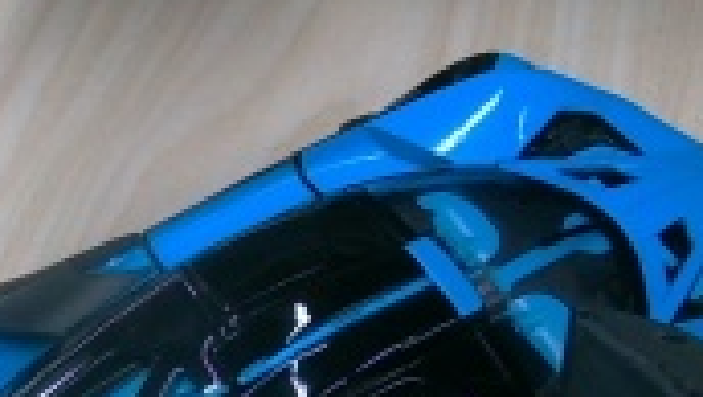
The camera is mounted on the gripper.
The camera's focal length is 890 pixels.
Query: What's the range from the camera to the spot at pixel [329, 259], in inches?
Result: 3.9 in.
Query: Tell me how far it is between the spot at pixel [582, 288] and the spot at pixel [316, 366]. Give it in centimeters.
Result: 3.6 cm.
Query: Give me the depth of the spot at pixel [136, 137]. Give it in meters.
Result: 0.162 m.
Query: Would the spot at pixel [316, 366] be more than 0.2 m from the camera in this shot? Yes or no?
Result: No.
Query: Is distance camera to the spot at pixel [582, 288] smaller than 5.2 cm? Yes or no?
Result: No.
